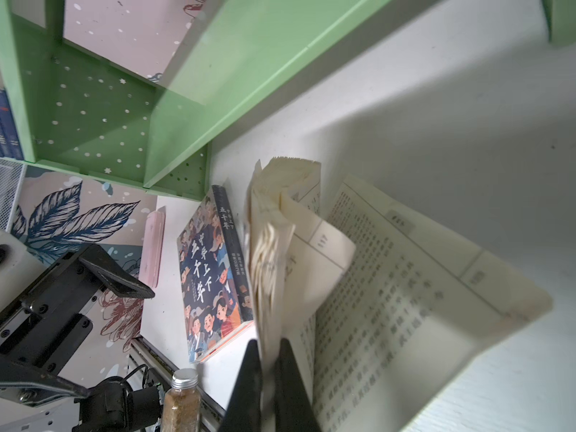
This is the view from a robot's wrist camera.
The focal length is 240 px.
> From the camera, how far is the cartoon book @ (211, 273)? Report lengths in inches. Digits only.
15.3
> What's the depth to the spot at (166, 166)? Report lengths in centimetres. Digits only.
32.8
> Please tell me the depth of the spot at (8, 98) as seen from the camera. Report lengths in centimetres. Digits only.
18.7
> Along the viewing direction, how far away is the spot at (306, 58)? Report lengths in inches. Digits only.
6.3
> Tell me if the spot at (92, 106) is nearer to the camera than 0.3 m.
No
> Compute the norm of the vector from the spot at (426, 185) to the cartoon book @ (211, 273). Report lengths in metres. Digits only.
0.317
